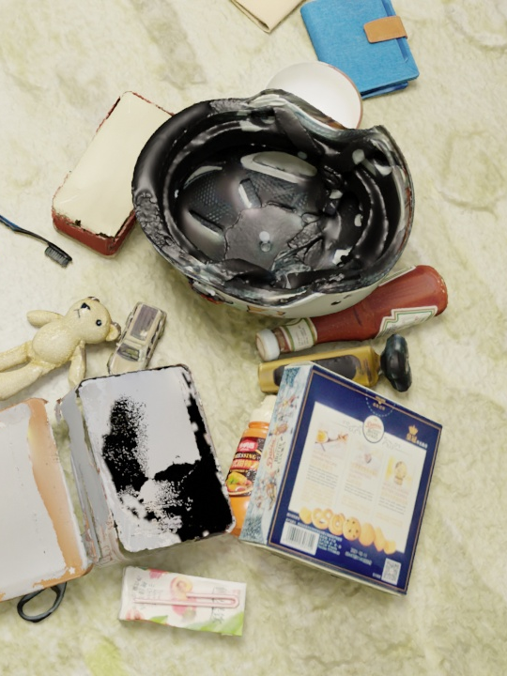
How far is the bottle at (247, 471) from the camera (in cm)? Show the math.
Endpoints: (269, 395), (231, 534)
Physical size ≈ 14.7 cm
Size in pixels = √((269 - 231)² + (534 - 395)²) = 144 px
Focal length ≈ 860 px
Distance from the camera = focal length × physical size / size in pixels = 860 × 14.7 / 144 = 87.8 cm
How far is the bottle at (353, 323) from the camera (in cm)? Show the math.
Endpoints: (261, 359), (445, 284)
Physical size ≈ 21.2 cm
Size in pixels = √((445 - 261)² + (359 - 284)²) = 199 px
Distance from the camera = focal length × physical size / size in pixels = 860 × 21.2 / 199 = 91.6 cm
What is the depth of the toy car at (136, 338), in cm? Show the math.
Endpoints: (147, 304), (115, 374)
Physical size ≈ 8.3 cm
Size in pixels = √((147 - 115)² + (374 - 304)²) = 77 px
Distance from the camera = focal length × physical size / size in pixels = 860 × 8.3 / 77 = 92.7 cm
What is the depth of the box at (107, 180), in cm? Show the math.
Endpoints: (157, 104), (76, 241)
Physical size ≈ 17.3 cm
Size in pixels = √((157 - 76)² + (241 - 104)²) = 159 px
Distance from the camera = focal length × physical size / size in pixels = 860 × 17.3 / 159 = 93.6 cm
